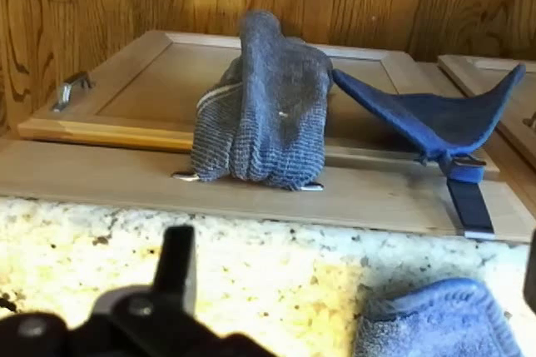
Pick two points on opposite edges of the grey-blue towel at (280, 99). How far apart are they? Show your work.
True size: about 11.6 cm
Endpoints: (206, 92), (328, 105)
Size in the image = sqrt((328 - 206)^2 + (105 - 92)^2) = 123 px
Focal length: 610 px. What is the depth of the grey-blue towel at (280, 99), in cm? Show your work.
Depth = focal length * true size / size in the image = 610 * 11.6 / 123 = 57.5 cm
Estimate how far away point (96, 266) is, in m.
0.415
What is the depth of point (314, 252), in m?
0.400
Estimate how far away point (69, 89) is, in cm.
67.7
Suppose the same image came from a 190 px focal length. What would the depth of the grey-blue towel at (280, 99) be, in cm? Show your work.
Depth = focal length * true size / size in the image = 190 * 11.6 / 123 = 17.9 cm
